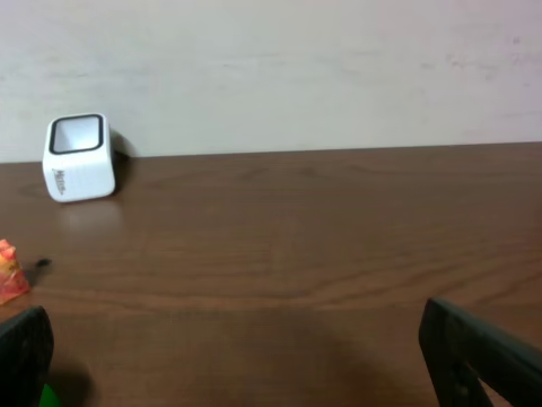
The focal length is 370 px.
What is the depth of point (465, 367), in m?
0.08
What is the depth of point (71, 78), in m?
0.55
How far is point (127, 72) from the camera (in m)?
0.54
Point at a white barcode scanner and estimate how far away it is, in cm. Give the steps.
Location: (78, 146)
Endpoints: (43, 162), (112, 153)
Size in pixels = √((112 - 43)² + (162 - 153)²) = 70 px
True size ≈ 8.7 cm
Depth = focal length · true size / size in pixels = 370 · 8.7 / 70 = 46.0 cm
